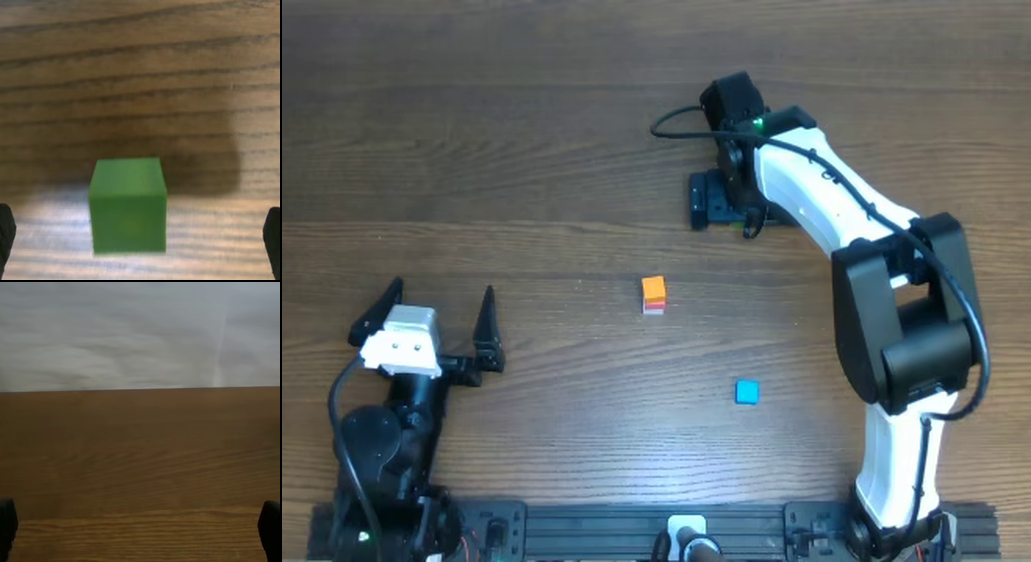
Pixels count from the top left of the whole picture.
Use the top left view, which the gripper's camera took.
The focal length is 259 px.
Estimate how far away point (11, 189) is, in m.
0.116
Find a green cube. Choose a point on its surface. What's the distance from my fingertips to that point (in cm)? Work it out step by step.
Where the fingertips would meet: at (138, 219), depth: about 9.9 cm
Green cube: at (128, 205), depth: about 8.7 cm
Forward = object depth - fingertip depth = 8.7 - 9.9 = -1.2 cm
Right of the fingertips: about -0.3 cm
Down from the fingertips: about -0.9 cm
Total distance = sqrt(forward^2 + right^2 + down^2) = sqrt((-1.2)^2 + (-0.3)^2 + (-0.9)^2) = 1.5 cm
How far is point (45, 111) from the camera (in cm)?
10.6
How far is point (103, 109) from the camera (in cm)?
10.6
